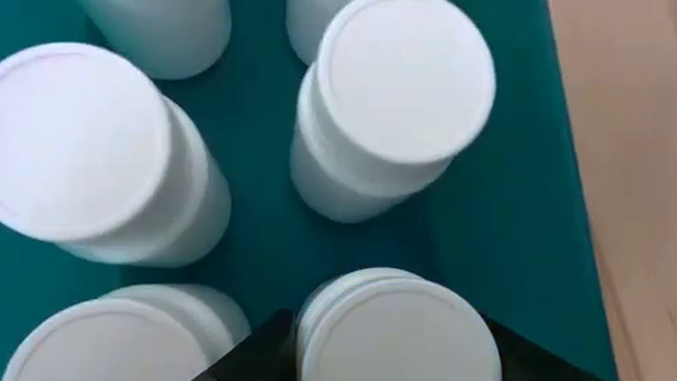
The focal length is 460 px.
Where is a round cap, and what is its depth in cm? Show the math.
Position in the image: (62, 123)
Edge pixels: (64, 44), (64, 240)
Size in the image = 240 − 44 = 196 px
Actual size ≈ 3.3 cm
Depth = focal length × actual size / size in the image = 460 × 3.3 / 196 = 7.7 cm
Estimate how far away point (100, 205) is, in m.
0.07
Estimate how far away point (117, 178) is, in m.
0.08
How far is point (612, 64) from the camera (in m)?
0.17
